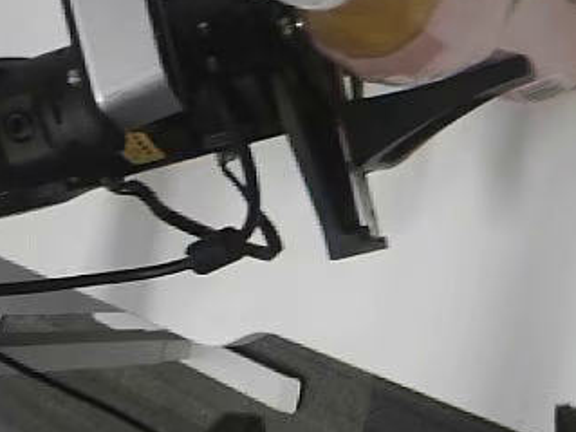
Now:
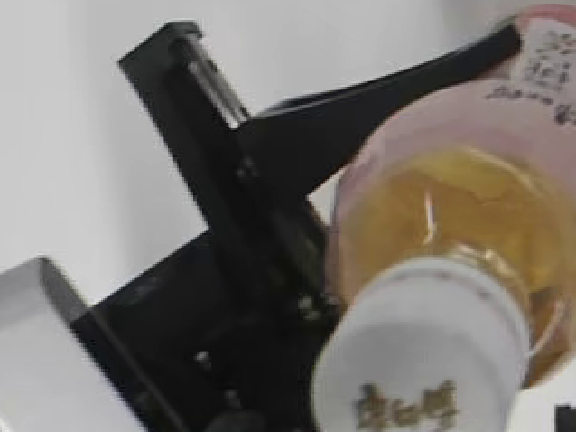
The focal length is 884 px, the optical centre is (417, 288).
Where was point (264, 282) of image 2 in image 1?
out of view
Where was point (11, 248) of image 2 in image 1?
hidden
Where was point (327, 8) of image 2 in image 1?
out of view
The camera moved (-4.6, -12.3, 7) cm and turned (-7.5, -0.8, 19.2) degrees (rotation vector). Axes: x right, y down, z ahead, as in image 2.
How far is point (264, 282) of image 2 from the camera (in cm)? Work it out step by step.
Same point in image 1: out of view, so can't triangulate
Depth: about 22.5 cm
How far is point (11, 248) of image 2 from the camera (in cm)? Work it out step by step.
Same point in image 1: hidden, so can't triangulate
Depth: about 62.8 cm
